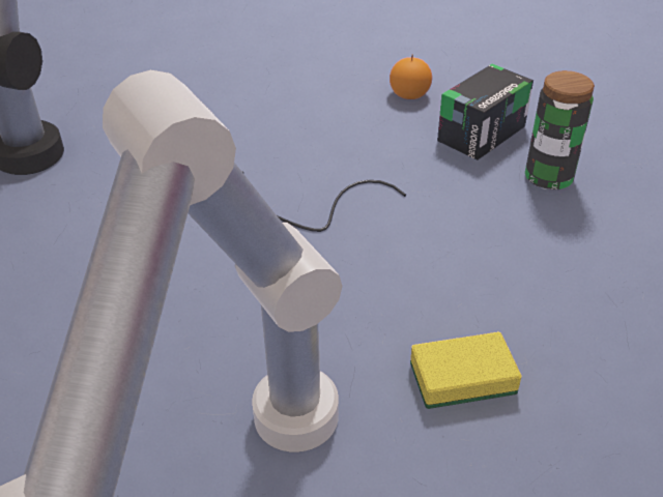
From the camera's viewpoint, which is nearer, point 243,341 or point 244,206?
point 244,206

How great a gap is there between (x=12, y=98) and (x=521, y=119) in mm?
701

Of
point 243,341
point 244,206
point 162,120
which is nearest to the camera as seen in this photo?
point 162,120

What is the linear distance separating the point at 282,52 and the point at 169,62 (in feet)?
0.628

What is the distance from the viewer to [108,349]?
0.424 metres

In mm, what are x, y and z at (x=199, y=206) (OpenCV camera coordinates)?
(-88, -28, 521)

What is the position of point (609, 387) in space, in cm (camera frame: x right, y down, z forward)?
(28.2, 14.1, 78.9)

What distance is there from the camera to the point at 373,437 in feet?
2.450

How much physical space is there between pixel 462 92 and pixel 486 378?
1.533 ft

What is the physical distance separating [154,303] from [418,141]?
0.742 metres

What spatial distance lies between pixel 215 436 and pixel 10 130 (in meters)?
0.551

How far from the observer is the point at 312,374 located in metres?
0.695

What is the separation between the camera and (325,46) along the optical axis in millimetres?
1355

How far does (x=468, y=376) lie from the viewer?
765 millimetres

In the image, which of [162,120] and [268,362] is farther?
[268,362]

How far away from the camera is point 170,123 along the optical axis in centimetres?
45.6

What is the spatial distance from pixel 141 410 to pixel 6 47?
497mm

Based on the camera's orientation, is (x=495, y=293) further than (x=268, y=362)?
Yes

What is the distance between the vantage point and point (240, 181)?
0.532m

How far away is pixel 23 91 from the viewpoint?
3.355ft

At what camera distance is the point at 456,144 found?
1105mm

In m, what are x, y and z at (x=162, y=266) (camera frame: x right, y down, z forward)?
(-0.098, 0.011, 0.454)

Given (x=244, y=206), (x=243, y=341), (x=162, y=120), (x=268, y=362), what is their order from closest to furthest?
(x=162, y=120)
(x=244, y=206)
(x=268, y=362)
(x=243, y=341)
